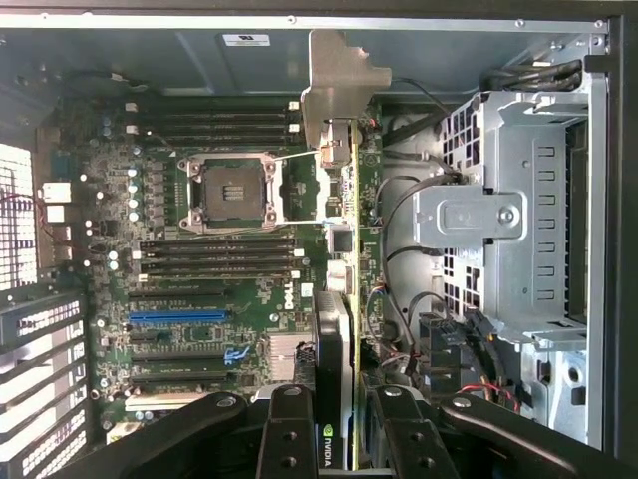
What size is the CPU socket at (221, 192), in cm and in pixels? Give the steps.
True size ~ 8.5 cm
Edges: (187, 194), (278, 191)
Size in the image = sqrt((278 - 187)**2 + (194 - 191)**2) = 91 px
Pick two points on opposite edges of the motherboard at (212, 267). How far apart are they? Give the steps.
True size ~ 28.2 cm
Edges: (82, 270), (378, 265)
Size in the image = sqrt((378 - 82)**2 + (270 - 265)**2) = 296 px
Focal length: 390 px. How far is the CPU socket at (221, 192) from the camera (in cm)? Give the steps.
Depth = focal length * true size / size in the image = 390 * 8.5 / 91 = 36.4 cm
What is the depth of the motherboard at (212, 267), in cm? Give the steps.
Depth = focal length * true size / size in the image = 390 * 28.2 / 296 = 37.2 cm
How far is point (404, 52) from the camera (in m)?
0.28
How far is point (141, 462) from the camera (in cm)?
7.5
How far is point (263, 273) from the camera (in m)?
0.38
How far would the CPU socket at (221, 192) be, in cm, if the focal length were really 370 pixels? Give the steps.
Depth = focal length * true size / size in the image = 370 * 8.5 / 91 = 34.6 cm
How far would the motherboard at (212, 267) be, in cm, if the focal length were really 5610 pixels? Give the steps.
Depth = focal length * true size / size in the image = 5610 * 28.2 / 296 = 534.5 cm
